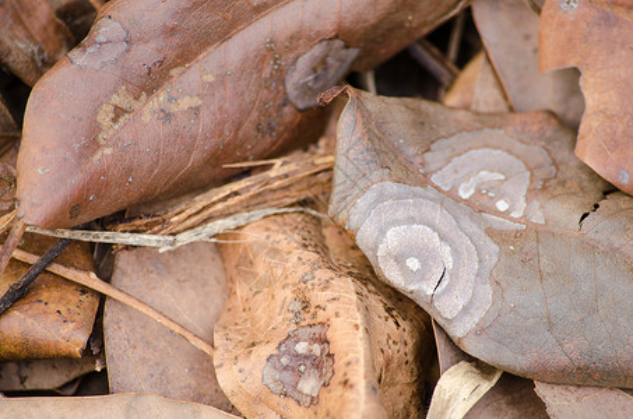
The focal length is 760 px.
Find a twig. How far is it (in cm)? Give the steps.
Position in the image: (166, 238)
Endpoints: (30, 232), (323, 215)
Span in pixels = sqrt((323 - 30)^2 + (232 - 215)^2) = 293 px
Actual span: about 5.9 cm
Depth = focal length * actual span / span in pixels = 760 * 5.9 / 293 = 15.3 cm
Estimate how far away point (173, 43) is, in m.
0.141
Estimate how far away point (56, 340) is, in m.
0.142
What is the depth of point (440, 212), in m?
0.142
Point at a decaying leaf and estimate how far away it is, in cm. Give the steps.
Position in the image: (151, 341)
Endpoints: (159, 394), (173, 250)
Span in pixels = sqrt((173 - 159)^2 + (394 - 250)^2) = 145 px
Actual span: about 2.8 cm
Depth = focal length * actual span / span in pixels = 760 * 2.8 / 145 = 14.7 cm
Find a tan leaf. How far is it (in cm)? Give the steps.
Position in the image: (492, 235)
Endpoints: (347, 109), (632, 355)
Span in pixels = sqrt((632 - 347)^2 + (355 - 109)^2) = 376 px
Actual span: about 7.0 cm
Depth = focal length * actual span / span in pixels = 760 * 7.0 / 376 = 14.1 cm
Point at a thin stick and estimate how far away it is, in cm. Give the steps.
Position in the image: (118, 296)
Endpoints: (16, 249), (214, 349)
Span in pixels = sqrt((214 - 16)^2 + (349 - 249)^2) = 222 px
Actual span: about 4.3 cm
Depth = focal length * actual span / span in pixels = 760 * 4.3 / 222 = 14.7 cm
